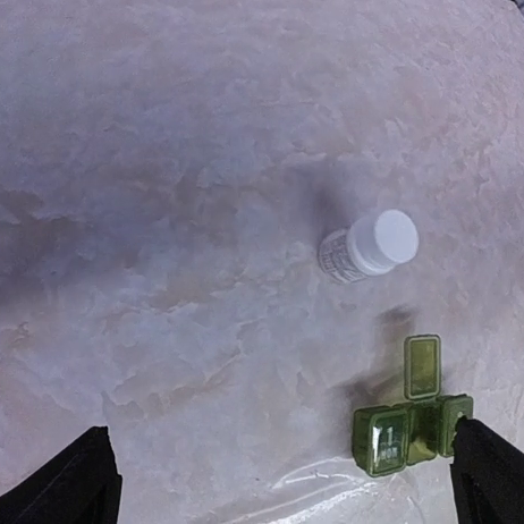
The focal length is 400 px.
- Is the straight-line separation between the lid @ column 422, row 348 and the gripper's fingertips more than 0.1 m? Yes or no?
- Yes.
- Would the gripper's fingertips need to travel more than 0.08 m in a straight line to reach the small white bottle @ column 382, row 241? Yes or no?
- Yes.
